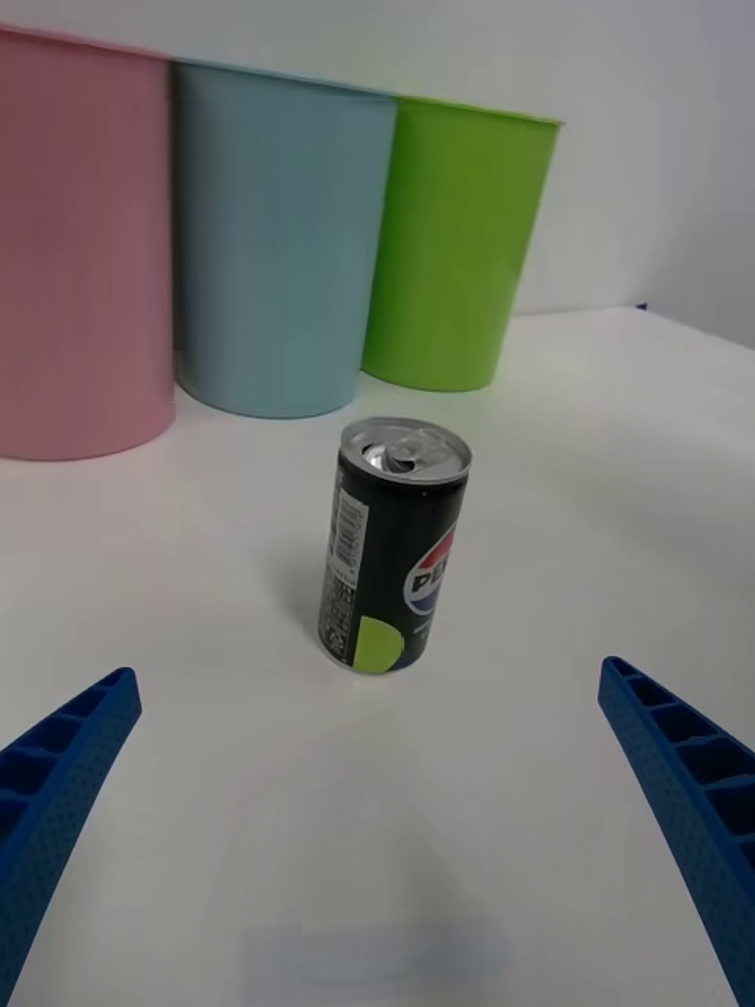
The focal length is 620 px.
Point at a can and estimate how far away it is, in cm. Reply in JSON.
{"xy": [397, 505], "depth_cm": 22.8}
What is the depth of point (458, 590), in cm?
33.2
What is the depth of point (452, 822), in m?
0.22
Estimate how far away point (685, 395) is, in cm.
64.3
